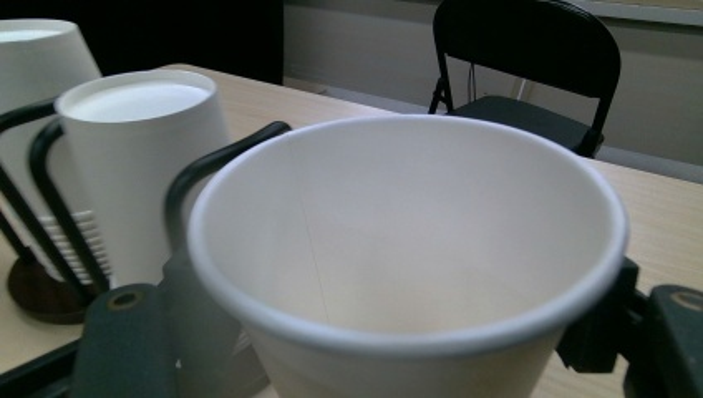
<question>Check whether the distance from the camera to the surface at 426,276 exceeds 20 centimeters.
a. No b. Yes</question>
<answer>a.</answer>
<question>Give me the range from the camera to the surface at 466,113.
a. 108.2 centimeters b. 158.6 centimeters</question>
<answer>a.</answer>
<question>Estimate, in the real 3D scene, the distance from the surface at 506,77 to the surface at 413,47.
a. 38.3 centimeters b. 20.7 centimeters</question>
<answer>a.</answer>
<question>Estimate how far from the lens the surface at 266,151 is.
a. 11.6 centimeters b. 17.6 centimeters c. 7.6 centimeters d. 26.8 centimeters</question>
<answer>c.</answer>
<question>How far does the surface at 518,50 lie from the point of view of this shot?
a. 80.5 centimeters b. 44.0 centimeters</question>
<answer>a.</answer>
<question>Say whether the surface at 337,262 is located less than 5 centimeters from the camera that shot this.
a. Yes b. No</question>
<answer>b.</answer>
